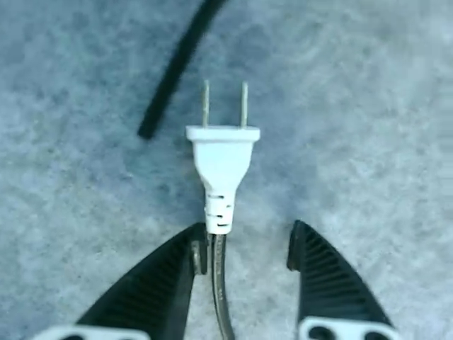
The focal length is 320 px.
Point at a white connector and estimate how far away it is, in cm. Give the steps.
Pixel: (222, 148)
Edge pixels: (194, 162), (252, 149)
Apparent size = sqrt((252 - 194)**2 + (162 - 149)**2) = 59 px
True size ~ 1.9 cm
Depth = focal length * true size / apparent size = 320 * 1.9 / 59 = 10.3 cm
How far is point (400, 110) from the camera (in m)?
0.12
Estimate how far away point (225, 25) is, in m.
0.10
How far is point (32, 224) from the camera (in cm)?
12.1
